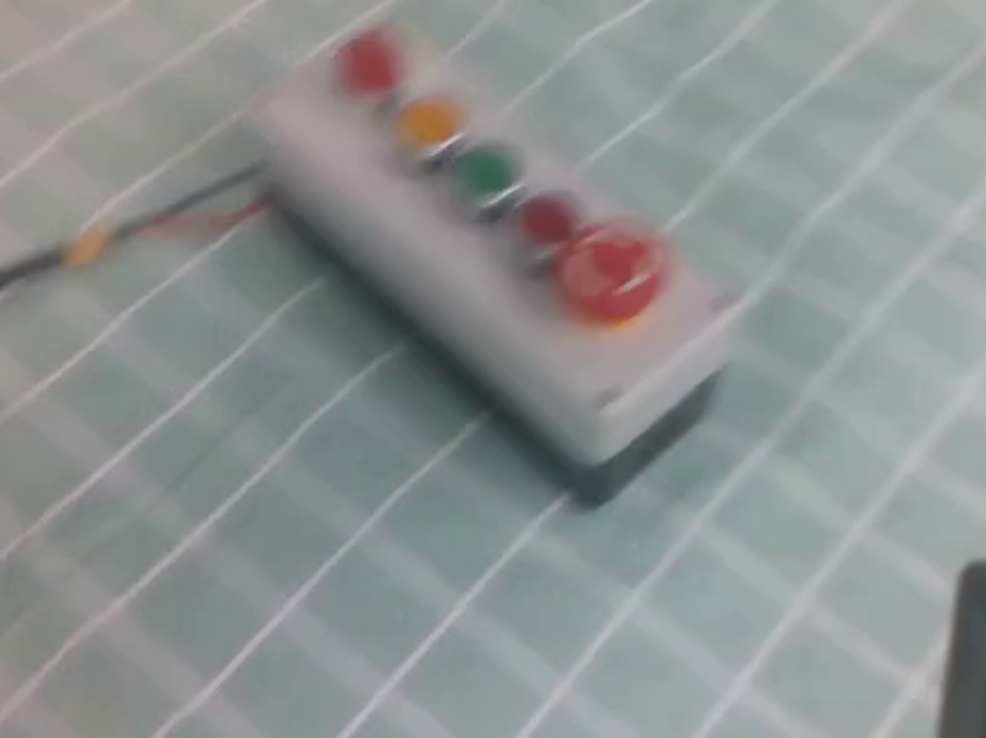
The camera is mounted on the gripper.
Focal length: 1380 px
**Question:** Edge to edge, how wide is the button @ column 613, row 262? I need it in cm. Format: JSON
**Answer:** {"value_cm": 3.8}

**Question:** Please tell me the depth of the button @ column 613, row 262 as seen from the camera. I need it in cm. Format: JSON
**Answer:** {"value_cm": 47.2}

